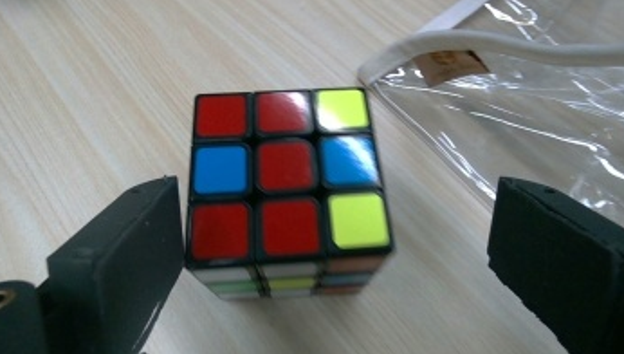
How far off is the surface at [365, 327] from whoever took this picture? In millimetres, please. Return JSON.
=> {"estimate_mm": 150}
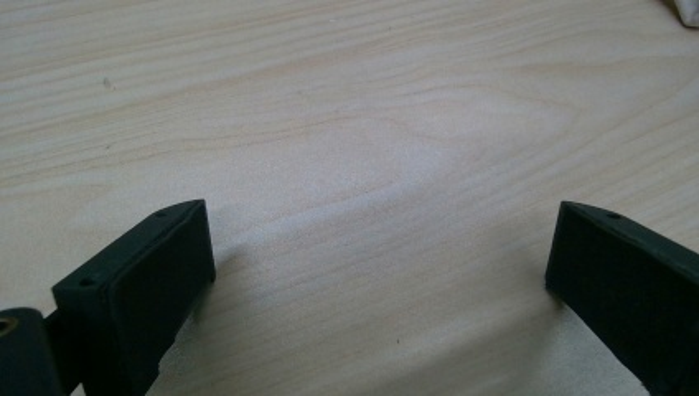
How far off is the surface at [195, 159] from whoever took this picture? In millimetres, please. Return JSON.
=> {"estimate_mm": 116}
